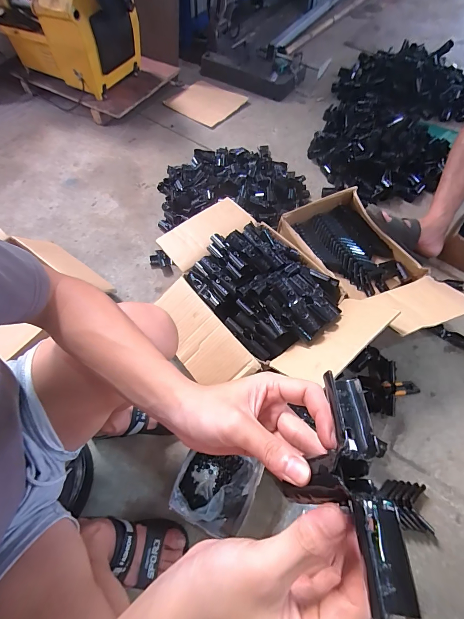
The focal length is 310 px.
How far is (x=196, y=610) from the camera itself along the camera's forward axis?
0.200m

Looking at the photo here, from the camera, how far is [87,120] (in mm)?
1239

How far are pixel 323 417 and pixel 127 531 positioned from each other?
563 millimetres

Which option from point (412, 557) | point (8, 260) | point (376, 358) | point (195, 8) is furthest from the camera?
point (195, 8)

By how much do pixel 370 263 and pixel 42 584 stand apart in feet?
3.086

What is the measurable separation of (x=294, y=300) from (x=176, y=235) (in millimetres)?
376

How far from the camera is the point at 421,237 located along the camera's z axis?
92.4cm

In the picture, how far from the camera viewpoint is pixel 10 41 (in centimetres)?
114.8

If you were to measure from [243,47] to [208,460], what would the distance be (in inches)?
66.52

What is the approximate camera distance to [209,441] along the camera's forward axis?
0.853 feet

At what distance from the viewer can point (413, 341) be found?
0.878m

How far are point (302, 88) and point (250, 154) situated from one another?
62.5 cm

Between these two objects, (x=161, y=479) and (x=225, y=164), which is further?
(x=225, y=164)

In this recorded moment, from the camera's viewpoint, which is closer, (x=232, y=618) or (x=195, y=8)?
(x=232, y=618)

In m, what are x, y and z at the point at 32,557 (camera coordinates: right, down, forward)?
(-0.254, 0.313, 0.391)

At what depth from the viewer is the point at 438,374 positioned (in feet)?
2.791

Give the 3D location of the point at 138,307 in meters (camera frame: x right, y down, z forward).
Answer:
(-0.134, -0.003, 0.436)

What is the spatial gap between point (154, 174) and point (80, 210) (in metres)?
0.300

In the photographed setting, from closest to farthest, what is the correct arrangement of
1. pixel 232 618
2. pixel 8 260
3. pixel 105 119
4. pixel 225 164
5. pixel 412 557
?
pixel 232 618, pixel 8 260, pixel 412 557, pixel 225 164, pixel 105 119

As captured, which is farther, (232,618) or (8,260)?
(8,260)

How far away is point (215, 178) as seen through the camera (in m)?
1.041

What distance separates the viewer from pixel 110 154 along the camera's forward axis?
3.889 ft

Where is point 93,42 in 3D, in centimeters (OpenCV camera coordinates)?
(-50.1, -96.4, 104.1)
